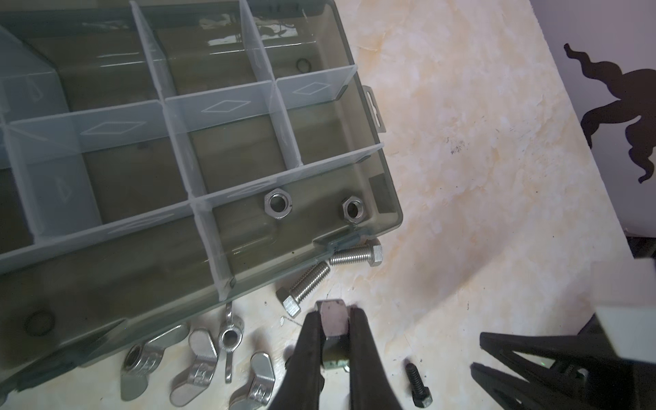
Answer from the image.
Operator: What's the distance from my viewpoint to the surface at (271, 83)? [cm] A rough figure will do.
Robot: 17
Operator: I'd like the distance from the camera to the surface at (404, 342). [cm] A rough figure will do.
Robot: 24
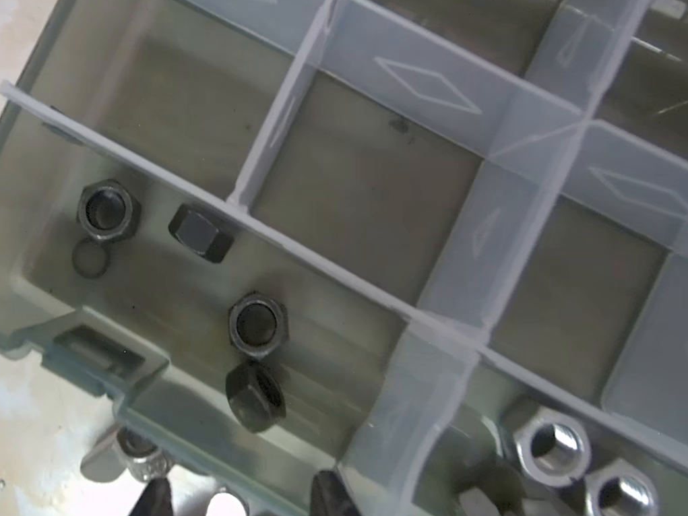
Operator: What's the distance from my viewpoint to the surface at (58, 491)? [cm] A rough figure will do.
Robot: 16
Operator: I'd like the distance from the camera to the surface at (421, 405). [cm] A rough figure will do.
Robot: 14
